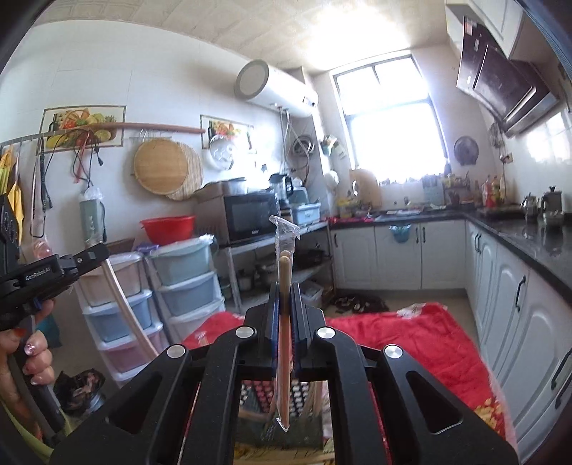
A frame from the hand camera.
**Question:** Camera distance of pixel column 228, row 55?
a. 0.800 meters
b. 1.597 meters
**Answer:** b

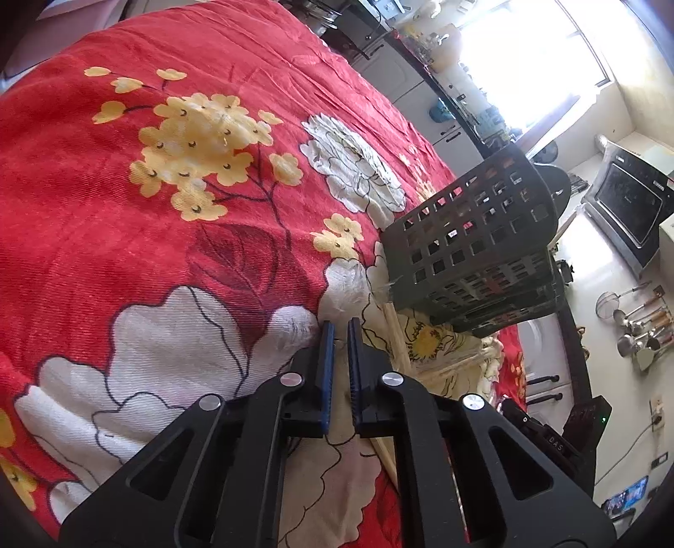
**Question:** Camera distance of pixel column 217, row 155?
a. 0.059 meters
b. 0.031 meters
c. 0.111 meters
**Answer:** c

